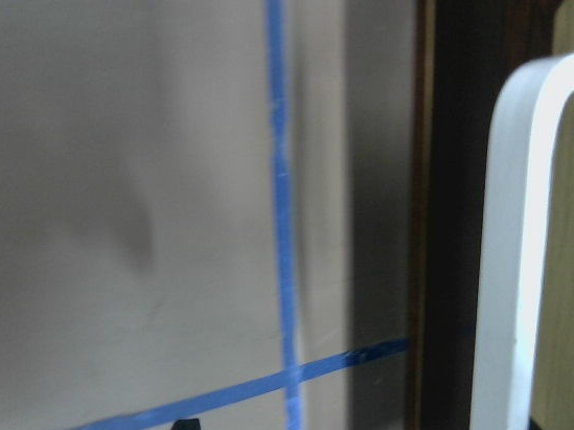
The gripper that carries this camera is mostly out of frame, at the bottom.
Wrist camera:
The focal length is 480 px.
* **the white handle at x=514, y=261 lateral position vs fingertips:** Right 4.2 cm.
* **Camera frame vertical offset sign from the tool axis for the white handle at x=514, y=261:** Up.
